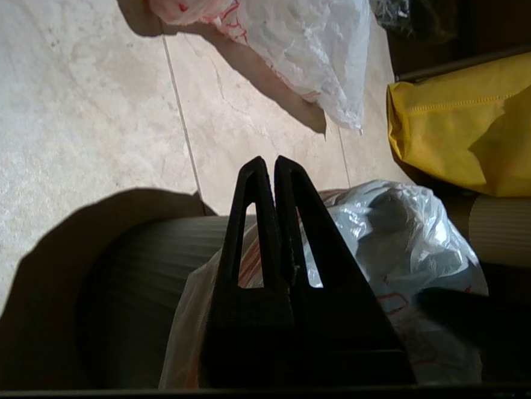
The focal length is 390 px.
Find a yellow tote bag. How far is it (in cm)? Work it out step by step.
Location: (504, 125)
Edges: (503, 59), (506, 195)
Size in pixels = sqrt((506 - 503)^2 + (195 - 59)^2) = 136 px
Actual size: about 22.0 cm
Distance from the camera = focal length * actual size / size in pixels = 390 * 22.0 / 136 = 63.1 cm
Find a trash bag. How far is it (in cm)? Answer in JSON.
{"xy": [291, 11], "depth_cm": 38.7}
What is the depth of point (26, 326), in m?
0.346
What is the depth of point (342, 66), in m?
0.431
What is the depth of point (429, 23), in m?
0.691
